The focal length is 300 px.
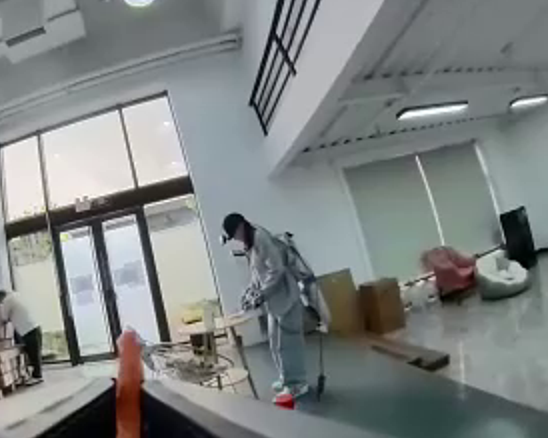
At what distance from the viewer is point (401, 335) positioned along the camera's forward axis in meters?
3.695

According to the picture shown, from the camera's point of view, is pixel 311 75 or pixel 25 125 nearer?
pixel 311 75

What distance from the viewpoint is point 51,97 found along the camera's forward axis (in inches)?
144.22

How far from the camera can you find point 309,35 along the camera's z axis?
290.0 cm

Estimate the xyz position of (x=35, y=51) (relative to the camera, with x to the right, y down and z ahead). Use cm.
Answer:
(-316.3, -258.6, 309.0)

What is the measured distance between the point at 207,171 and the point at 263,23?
2.219 meters

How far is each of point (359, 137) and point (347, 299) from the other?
237.8cm

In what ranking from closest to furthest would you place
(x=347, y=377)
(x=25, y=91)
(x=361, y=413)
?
(x=361, y=413) → (x=347, y=377) → (x=25, y=91)

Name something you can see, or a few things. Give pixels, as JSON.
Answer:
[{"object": "shrimp", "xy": [127, 409]}]

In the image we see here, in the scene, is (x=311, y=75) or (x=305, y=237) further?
(x=305, y=237)

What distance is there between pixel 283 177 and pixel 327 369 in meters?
2.741

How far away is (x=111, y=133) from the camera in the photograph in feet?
14.194

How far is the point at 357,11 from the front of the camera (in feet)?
6.499

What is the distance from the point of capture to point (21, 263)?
3.519 m

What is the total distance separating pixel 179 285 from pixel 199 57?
374.7 centimetres

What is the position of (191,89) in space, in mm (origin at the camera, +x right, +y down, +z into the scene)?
(-1229, -2169, 4711)

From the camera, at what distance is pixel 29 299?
11.372ft

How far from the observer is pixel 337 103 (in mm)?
3047
